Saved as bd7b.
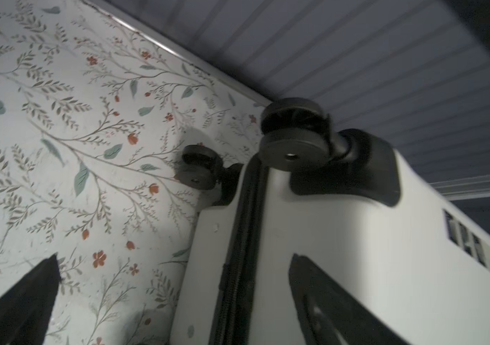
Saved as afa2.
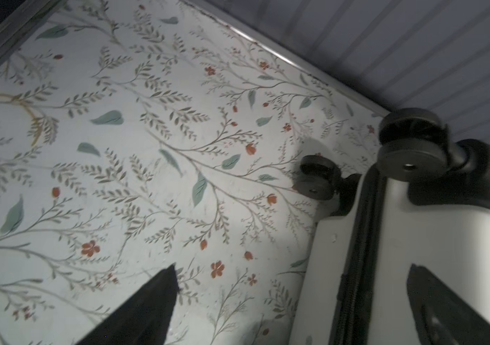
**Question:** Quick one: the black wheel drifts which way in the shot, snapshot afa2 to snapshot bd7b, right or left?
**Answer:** Left.

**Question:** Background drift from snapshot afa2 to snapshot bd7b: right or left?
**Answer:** Left.

